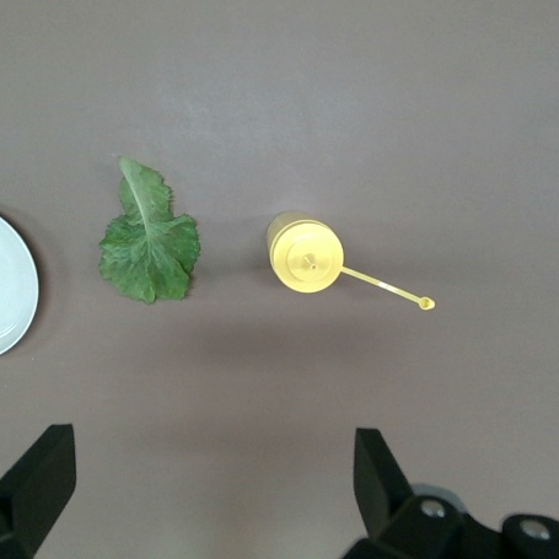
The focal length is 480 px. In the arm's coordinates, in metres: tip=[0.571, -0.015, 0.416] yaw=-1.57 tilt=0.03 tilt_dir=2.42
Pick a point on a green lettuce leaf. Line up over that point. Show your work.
Green lettuce leaf: at (148, 246)
Spot straight below the gripper: (245, 268)
Error right in the picture: about -0.113 m
Error up in the picture: about 0.030 m
Picture right, in the arm's axes = (cos(yaw), sin(yaw)) = (cos(-1.57), sin(-1.57)) = (0.001, -1.000)
Picture up, in the arm's axes = (-sin(yaw), cos(yaw)) = (1.000, 0.001)
Move = error right * picture right + error up * picture up = -0.113 * (0.001, -1.000) + 0.030 * (1.000, 0.001) = (0.030, 0.113) m
Goal = tip + move = (0.571, -0.015) + (0.030, 0.113) = (0.601, 0.098) m
Distance to move = sqrt(0.030^2 + 0.113^2) = 0.117 m
Lined up before moving (within 0.02 m)? 0.117 >= 0.02, so no
